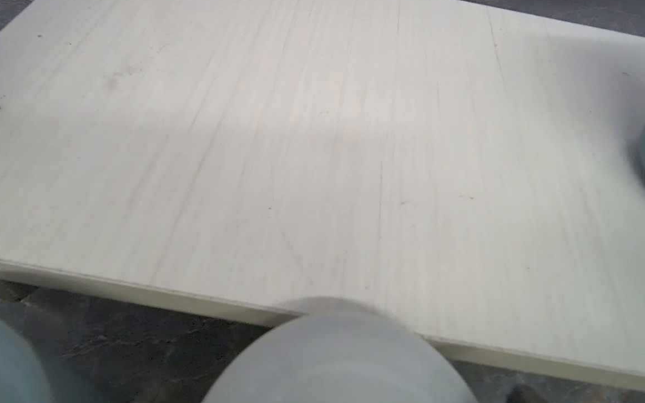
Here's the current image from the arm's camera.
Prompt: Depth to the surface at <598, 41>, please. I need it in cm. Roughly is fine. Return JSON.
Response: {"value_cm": 22}

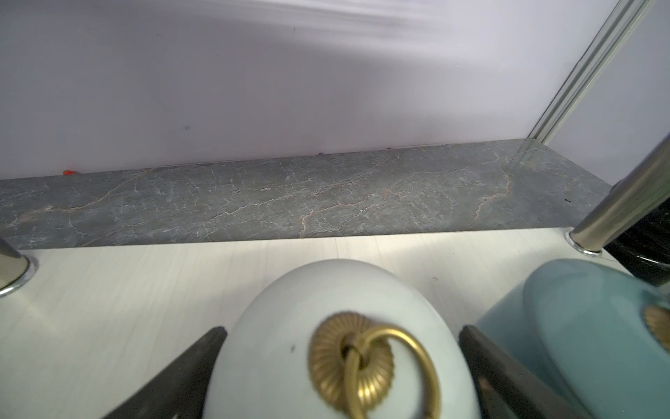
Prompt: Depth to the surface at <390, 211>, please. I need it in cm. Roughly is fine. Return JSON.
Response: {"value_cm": 33}

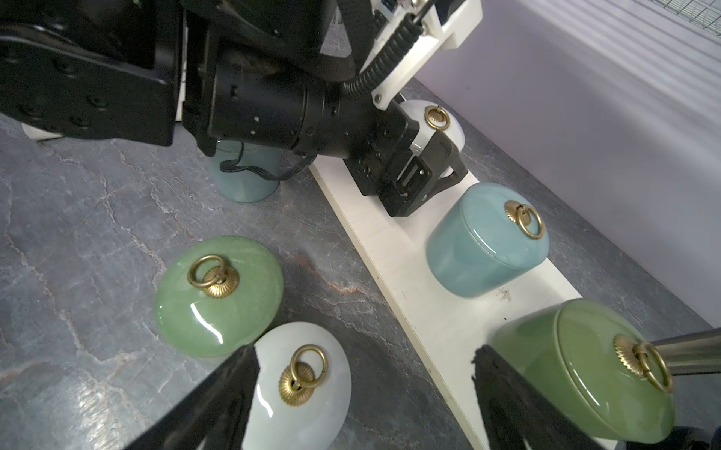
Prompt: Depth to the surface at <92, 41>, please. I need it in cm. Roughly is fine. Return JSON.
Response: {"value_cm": 10}

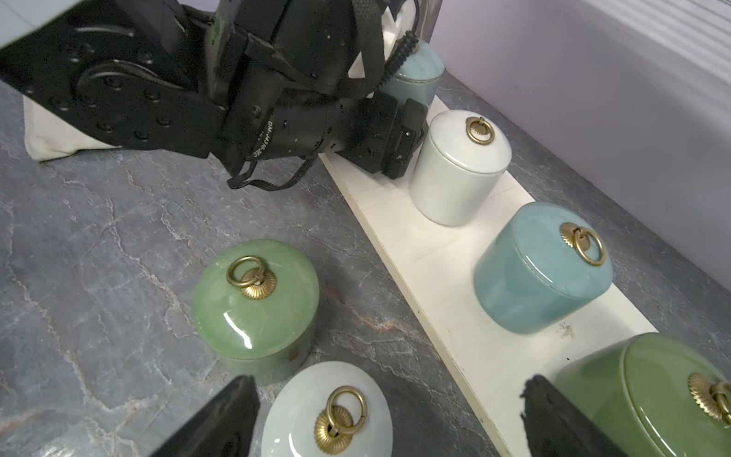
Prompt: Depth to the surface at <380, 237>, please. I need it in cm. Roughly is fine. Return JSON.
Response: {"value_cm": 28}

